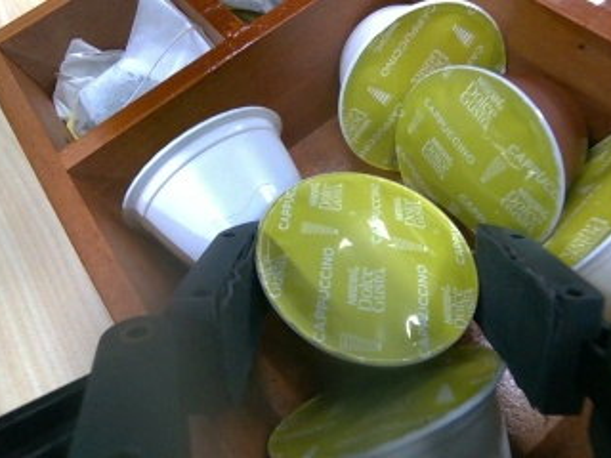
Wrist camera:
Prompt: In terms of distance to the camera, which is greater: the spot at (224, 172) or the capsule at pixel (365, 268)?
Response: the spot at (224, 172)

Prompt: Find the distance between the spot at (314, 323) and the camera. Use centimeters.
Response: 8cm

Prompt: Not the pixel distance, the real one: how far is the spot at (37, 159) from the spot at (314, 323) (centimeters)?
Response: 9cm

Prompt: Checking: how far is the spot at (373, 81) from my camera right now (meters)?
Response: 0.12m

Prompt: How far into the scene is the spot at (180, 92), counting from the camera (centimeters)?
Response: 11cm

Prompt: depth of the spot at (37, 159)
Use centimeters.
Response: 11cm

